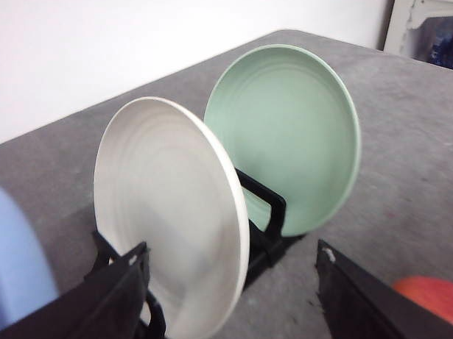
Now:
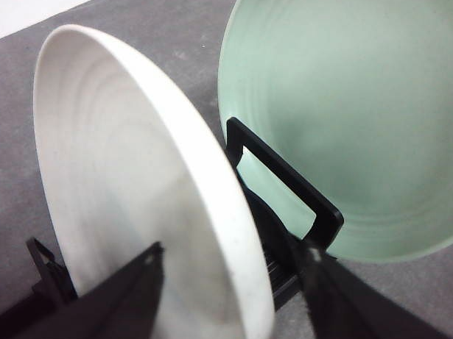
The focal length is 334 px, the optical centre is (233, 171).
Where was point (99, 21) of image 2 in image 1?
[109, 116]
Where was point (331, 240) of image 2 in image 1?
[283, 221]
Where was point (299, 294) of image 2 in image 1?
[268, 270]
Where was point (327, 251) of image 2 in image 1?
[283, 234]
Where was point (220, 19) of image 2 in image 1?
[198, 109]
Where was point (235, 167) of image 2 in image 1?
hidden
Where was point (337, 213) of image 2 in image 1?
[282, 199]
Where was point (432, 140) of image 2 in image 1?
[328, 154]
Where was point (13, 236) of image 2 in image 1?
[58, 256]
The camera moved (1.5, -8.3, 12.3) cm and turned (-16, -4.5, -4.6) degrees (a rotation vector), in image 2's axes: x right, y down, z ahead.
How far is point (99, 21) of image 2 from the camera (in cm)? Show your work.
Same point in image 1: (109, 116)
Lens distortion: small
With the camera's turn undone = (109, 116) rotated by (16, 4.5, 4.6) degrees = (137, 6)
Parallax in x = 137 - 99 = 38 px
Pixels from centre = 137 - 233 = -96 px
Depth = (focal length × move right - pixels from centre × move ahead) / parallax = (334 × 1.5 - (-96) × 12.3) / 38 = (501 - (-1180.8)) / 38 = 1681.8 / 38 = 44.3 cm
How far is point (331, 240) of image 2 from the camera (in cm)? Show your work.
Same point in image 1: (283, 221)
Lens distortion: small
With the camera's turn undone = (283, 221) rotated by (16, 4.5, 4.6) degrees = (310, 132)
Parallax in y = 132 - 240 = -108 px
Pixels from centre = 132 - 171 = -39 px
Depth = (focal length × move down - pixels from centre × move ahead) / parallax = (334 × (-8.3) - (-39) × 12.3) / (-108) = (-2772.2 - (-479.7)) / (-108) = -2292.5 / (-108) = 21.2 cm
